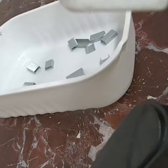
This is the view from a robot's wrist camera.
How far apart are pixel [15, 50] and the white tray at pixel [48, 104] in real space, point to point?
(1) 3.8 in
(2) 6.8 in
Answer:
2
How far back from the lens is the white tray at pixel [48, 104]?
(1) 10.1 in
(2) 81.7 in
(3) 40.7 in
(4) 20.2 in
Answer:
1
what's the real distance pixel [66, 76] to pixel [85, 77]
(1) 2.4 in
(2) 4.4 in
Answer:
2
Please identify which of pixel [85, 77] and pixel [66, 74] is nearest the camera.
(1) pixel [66, 74]
(2) pixel [85, 77]
Answer:
2
Please tell me the depth of pixel [66, 76] as seen from the camera.
(1) 3.9 in
(2) 12.1 in
(3) 21.3 in
(4) 6.9 in
Answer:
2
Give me the depth of pixel [125, 91].
(1) 9.6 in
(2) 4.9 in
(3) 2.5 in
Answer:
1
Taking 7 in as the threshold, is pixel [15, 50] beyond it from the camera?
(1) No
(2) Yes
Answer:
2
